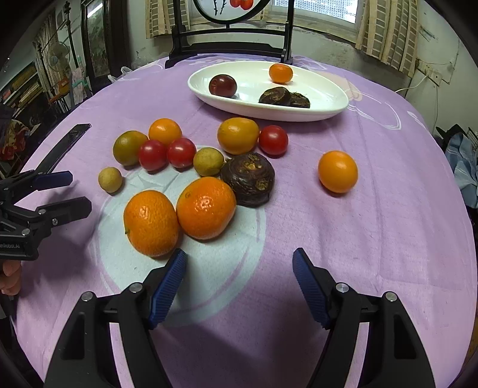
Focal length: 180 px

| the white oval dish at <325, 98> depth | 26 centimeters |
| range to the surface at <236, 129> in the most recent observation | 16 centimeters |
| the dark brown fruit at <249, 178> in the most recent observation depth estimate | 13 centimeters |
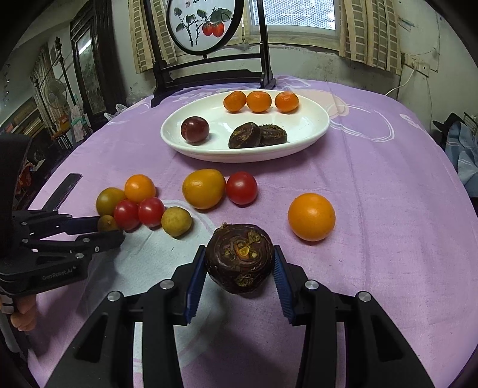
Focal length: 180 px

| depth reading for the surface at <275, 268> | 10 centimeters |
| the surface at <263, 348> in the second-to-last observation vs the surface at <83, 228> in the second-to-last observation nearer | the surface at <263, 348> in the second-to-last observation |
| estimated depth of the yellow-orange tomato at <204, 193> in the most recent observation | 16 centimeters |
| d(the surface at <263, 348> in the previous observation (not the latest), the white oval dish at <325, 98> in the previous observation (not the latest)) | 35 centimeters |
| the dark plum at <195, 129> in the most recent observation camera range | 22 centimeters |
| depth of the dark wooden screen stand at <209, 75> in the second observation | 43 centimeters |
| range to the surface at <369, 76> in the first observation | 65 centimeters |
